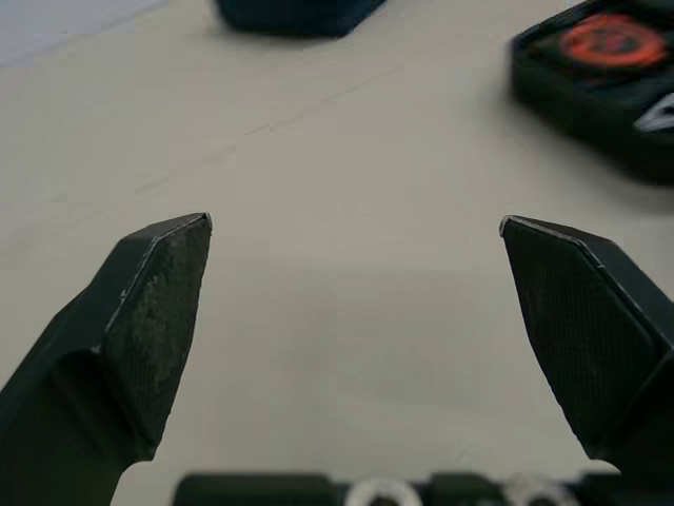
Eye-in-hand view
### What is the distance between the camera and the surface at <540, 307>? Use m. A rough figure will do.
0.08 meters

### Need depth of the surface at <573, 490> from the camera. Use m. A rough figure will do.
0.05 meters

### Of the two, the surface at <141, 426> and the surface at <557, 41>, which is closest to the camera?
the surface at <141, 426>

